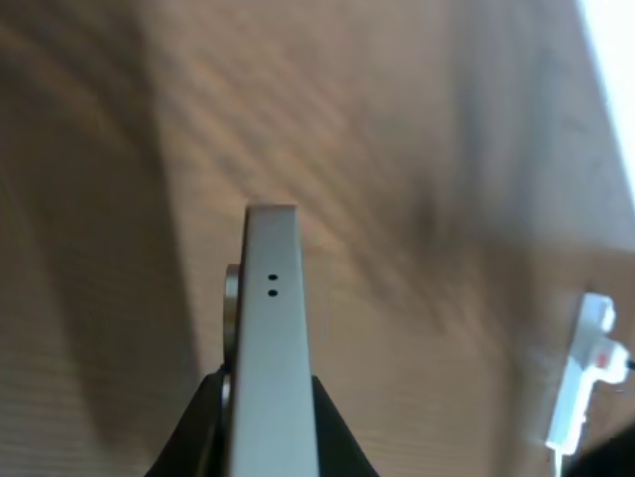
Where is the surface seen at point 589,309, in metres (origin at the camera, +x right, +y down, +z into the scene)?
(0.354, 0.093, 0.667)

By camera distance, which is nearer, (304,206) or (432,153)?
(304,206)

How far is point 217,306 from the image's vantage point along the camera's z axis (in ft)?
0.64

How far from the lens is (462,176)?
1.144 ft

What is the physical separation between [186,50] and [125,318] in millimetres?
96

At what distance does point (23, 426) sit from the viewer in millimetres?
143

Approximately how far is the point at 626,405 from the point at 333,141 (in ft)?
3.23

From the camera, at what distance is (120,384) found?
0.17 meters

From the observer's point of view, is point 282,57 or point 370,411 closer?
point 282,57

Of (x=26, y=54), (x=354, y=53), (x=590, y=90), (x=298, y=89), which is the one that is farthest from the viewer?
(x=590, y=90)

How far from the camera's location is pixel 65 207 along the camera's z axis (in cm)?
14.3

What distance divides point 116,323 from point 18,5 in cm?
10.1

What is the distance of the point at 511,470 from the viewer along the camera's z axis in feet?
1.80

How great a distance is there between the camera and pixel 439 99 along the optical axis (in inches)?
12.15

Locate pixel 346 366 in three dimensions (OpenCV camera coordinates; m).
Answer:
(0.016, 0.071, 0.274)

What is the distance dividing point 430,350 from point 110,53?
0.940 feet

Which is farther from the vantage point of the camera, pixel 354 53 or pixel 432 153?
pixel 432 153

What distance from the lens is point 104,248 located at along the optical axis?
0.507ft

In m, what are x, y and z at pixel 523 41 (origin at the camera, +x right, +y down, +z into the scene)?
(0.163, -0.157, 0.397)

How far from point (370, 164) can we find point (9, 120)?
17.6 cm

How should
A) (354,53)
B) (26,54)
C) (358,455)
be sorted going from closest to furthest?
(358,455) < (26,54) < (354,53)

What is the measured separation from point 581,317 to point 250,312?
69.3 centimetres

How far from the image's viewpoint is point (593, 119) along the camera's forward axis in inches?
23.25
